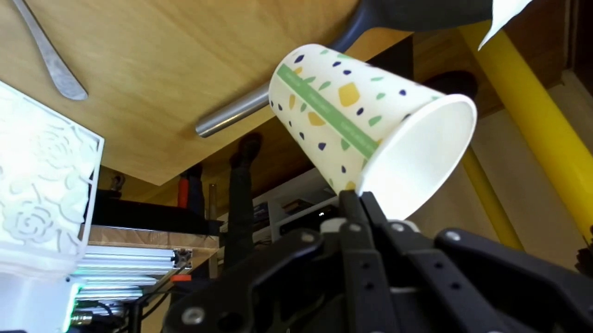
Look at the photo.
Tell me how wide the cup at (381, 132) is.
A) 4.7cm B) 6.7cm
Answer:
B)
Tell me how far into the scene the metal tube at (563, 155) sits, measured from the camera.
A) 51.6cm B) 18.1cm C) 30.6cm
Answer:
A)
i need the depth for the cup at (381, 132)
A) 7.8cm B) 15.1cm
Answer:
B)
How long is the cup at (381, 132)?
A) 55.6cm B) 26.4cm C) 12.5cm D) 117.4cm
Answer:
C)
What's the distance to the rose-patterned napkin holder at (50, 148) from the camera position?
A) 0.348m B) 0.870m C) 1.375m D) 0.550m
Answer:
A)
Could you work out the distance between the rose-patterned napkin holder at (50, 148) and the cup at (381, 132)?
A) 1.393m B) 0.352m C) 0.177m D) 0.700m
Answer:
B)
